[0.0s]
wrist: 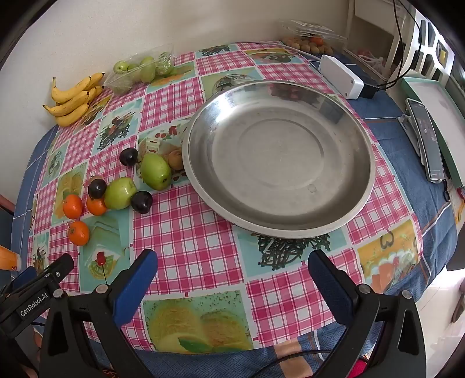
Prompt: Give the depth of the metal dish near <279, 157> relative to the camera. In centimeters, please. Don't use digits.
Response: Twenty-one centimetres.

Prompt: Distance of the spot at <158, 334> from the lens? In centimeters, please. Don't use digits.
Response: Fourteen centimetres.

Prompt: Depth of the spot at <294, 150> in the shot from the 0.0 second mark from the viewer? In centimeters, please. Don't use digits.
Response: Twenty-one centimetres.

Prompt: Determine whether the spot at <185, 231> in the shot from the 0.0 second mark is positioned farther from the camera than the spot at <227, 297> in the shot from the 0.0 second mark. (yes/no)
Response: Yes.

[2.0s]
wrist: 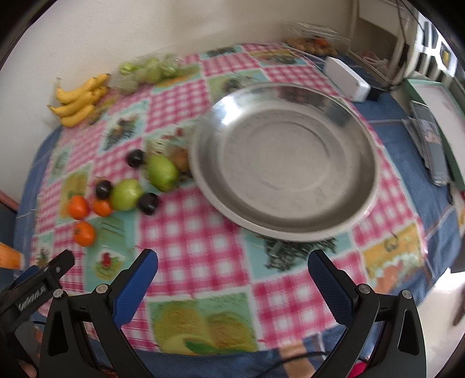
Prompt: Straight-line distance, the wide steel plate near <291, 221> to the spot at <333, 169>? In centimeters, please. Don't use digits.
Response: Nine centimetres.

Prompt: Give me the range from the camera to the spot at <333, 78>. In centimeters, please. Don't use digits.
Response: Twenty-six centimetres.

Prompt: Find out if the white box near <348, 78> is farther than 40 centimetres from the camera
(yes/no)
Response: No.

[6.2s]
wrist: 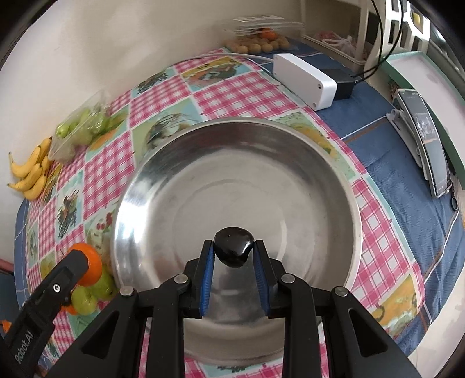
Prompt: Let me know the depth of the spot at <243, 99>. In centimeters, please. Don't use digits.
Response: Twenty-three centimetres.

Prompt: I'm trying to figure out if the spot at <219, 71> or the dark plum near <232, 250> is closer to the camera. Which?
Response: The dark plum near <232, 250>.

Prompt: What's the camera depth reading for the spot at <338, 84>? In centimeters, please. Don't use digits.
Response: Eighteen centimetres.

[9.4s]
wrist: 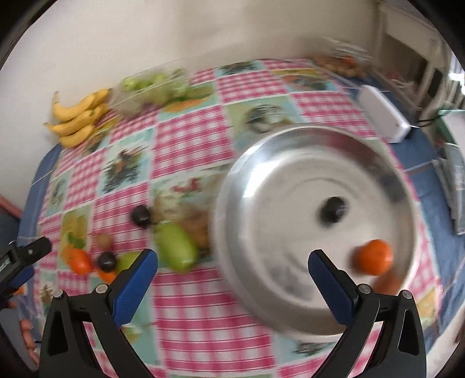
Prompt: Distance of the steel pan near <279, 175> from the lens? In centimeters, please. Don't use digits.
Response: Twenty centimetres.

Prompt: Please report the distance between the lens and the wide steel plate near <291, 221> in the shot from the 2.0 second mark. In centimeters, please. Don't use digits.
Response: Eighteen centimetres.

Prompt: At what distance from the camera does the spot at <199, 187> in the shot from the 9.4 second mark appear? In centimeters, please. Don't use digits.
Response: Twenty-two centimetres.

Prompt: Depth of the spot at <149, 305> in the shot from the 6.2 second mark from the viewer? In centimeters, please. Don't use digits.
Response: Six centimetres.

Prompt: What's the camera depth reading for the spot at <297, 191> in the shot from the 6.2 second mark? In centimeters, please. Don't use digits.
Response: Seventeen centimetres.

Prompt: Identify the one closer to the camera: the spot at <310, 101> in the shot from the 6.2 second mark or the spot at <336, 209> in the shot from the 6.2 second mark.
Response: The spot at <336, 209> in the shot from the 6.2 second mark.

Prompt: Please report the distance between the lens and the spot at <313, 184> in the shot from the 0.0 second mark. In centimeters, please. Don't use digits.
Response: Nineteen centimetres.

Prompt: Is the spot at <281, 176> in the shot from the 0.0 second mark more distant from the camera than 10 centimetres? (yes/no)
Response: Yes.

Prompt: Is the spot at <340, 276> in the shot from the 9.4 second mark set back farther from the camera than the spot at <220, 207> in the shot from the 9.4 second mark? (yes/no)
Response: No.

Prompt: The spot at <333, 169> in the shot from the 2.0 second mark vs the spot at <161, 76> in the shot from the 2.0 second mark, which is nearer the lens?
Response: The spot at <333, 169> in the shot from the 2.0 second mark.

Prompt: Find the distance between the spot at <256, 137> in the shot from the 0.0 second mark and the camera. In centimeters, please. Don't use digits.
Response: Twenty-three centimetres.

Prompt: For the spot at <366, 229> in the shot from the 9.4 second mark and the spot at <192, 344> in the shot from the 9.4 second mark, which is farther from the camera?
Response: The spot at <366, 229> in the shot from the 9.4 second mark.

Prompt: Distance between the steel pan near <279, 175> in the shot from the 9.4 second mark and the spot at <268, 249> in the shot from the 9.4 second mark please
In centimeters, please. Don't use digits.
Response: Nine centimetres.

